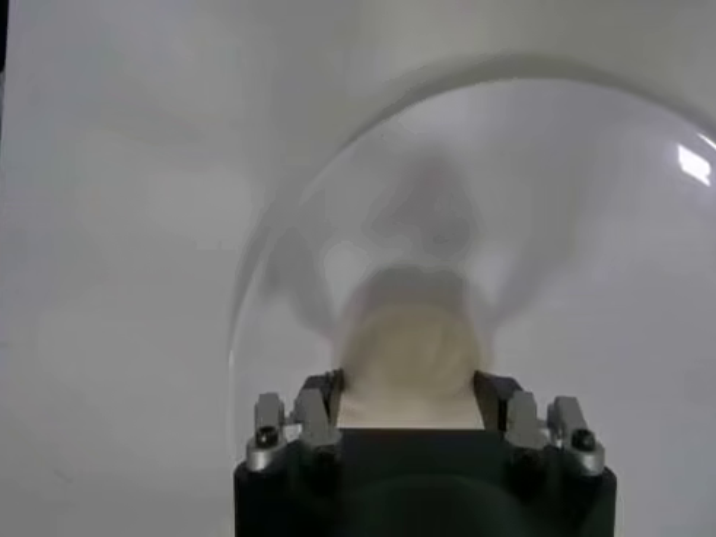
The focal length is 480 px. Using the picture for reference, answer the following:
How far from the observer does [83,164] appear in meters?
0.26

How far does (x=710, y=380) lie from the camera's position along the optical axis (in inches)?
10.10

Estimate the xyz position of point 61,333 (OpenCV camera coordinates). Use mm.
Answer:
(-154, 34, 257)

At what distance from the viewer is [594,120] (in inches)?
9.41

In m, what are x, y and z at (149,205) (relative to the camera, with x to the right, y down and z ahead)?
(-0.109, -0.033, 0.257)

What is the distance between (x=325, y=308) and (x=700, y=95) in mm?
243

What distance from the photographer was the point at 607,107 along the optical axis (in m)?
0.24

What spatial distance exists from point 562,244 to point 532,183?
0.122 ft

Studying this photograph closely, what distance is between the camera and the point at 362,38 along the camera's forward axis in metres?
0.26

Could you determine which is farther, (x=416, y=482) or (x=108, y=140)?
(x=108, y=140)

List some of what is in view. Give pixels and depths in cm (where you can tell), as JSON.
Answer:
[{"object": "baozi", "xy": [410, 352]}, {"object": "plate", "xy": [614, 263], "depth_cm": 25.4}]

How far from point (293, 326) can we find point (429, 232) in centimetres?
8.4

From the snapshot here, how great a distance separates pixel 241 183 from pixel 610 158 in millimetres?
196

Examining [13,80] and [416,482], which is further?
[13,80]

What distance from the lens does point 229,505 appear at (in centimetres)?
25.9

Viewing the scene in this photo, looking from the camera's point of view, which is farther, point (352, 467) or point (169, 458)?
point (169, 458)

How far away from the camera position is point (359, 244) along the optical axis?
0.794ft

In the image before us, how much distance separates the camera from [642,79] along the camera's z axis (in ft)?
0.85
